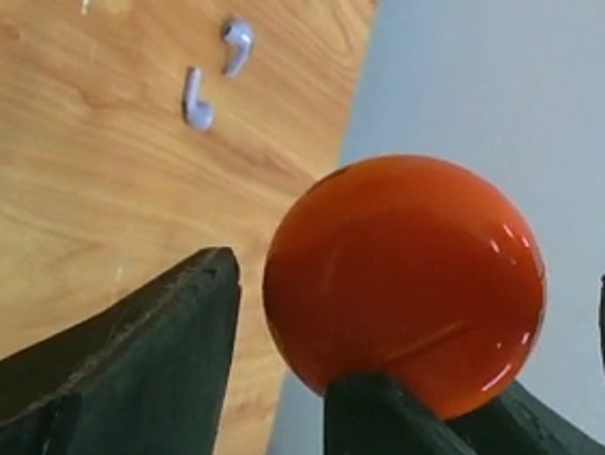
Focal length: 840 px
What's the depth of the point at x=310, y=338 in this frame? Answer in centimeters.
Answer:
approximately 14.1 cm
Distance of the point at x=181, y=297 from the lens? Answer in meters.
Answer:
approximately 0.128 m
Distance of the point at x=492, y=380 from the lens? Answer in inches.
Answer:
approximately 5.6 in
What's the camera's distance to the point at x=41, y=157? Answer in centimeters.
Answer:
approximately 35.4 cm
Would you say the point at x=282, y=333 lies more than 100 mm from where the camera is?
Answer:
yes
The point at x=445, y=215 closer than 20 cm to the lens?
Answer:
yes
